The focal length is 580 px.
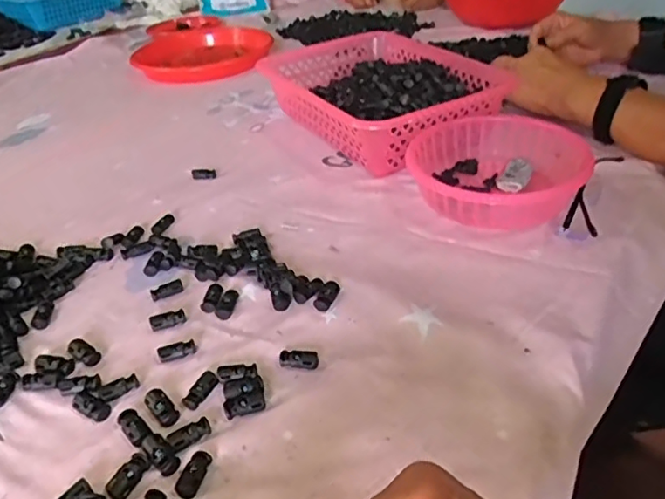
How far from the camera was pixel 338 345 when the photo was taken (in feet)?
1.402

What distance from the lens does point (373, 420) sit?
0.371 metres

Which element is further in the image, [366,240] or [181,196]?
[181,196]

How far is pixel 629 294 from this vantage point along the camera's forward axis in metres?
0.469

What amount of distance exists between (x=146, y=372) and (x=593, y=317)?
333 millimetres

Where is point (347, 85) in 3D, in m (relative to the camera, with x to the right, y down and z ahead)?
(0.018, -0.195, 0.686)

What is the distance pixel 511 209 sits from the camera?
0.486 m

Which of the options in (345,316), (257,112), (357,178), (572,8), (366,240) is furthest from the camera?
(572,8)

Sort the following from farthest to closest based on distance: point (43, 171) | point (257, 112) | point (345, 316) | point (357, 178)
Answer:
point (257, 112), point (43, 171), point (357, 178), point (345, 316)

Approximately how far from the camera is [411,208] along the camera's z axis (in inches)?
22.33

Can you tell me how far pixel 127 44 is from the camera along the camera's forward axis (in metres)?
1.135

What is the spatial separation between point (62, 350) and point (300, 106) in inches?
15.84

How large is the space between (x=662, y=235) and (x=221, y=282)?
0.391 meters

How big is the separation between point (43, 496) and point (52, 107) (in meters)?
0.708

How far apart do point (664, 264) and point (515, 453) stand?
9.85 inches

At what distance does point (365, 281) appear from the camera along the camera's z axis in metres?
0.475

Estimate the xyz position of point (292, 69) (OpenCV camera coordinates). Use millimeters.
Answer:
(-54, -246, 788)

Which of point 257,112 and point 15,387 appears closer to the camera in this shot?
point 15,387

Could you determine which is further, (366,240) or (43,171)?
(43,171)

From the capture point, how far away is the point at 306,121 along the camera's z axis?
0.719 m

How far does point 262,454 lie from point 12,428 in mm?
175

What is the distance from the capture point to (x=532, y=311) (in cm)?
43.5

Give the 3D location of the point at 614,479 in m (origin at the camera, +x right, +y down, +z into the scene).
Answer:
(0.371, 0.302, 0.759)
